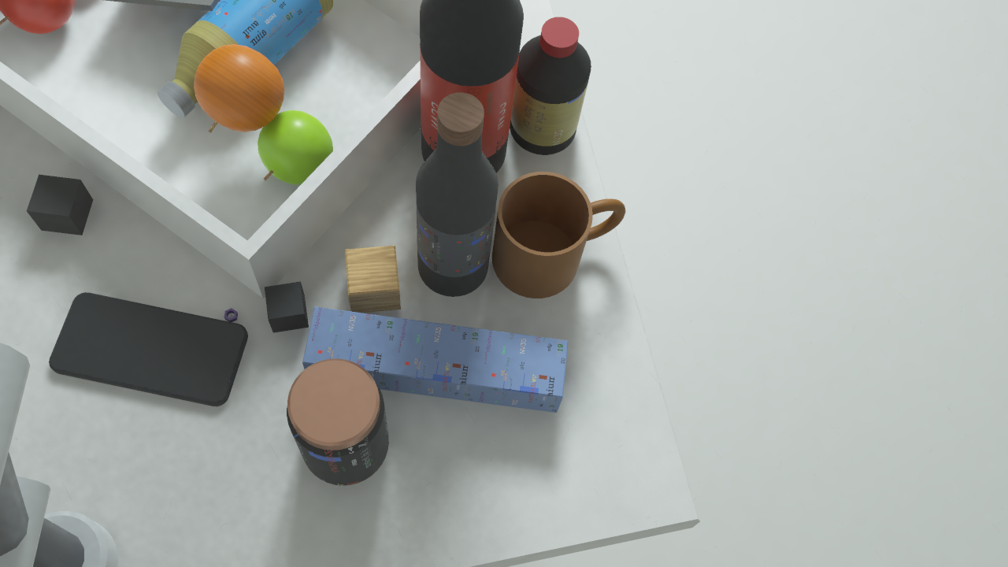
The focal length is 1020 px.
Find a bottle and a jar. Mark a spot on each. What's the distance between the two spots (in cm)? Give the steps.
Bottle: pixel (456, 201), depth ≈ 71.4 cm
Jar: pixel (339, 421), depth ≈ 68.6 cm
Gap across the image ≈ 16.9 cm
Depth gap = 71.4 - 68.6 = 2.8 cm
Straight-line distance = √(gap across the image² + depth gap²) = √(16.9² + 2.8²) = 17.1 cm
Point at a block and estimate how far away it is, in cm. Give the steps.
Pixel: (372, 279)
Edges: (370, 247), (375, 311)
Size in pixels = √((375 - 370)² + (311 - 247)²) = 64 px
Real size ≈ 5.3 cm
Depth = focal length · real size / size in pixels = 1020 · 5.3 / 64 = 84.5 cm
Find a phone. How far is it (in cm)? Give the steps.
Pixel: (150, 349)
Edges: (61, 330), (238, 367)
Size in pixels = √((238 - 61)² + (367 - 330)²) = 181 px
Real size ≈ 14.5 cm
Depth = focal length · real size / size in pixels = 1020 · 14.5 / 181 = 81.7 cm
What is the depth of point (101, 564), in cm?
71.5
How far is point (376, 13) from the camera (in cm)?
96.2
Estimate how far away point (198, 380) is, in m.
0.799
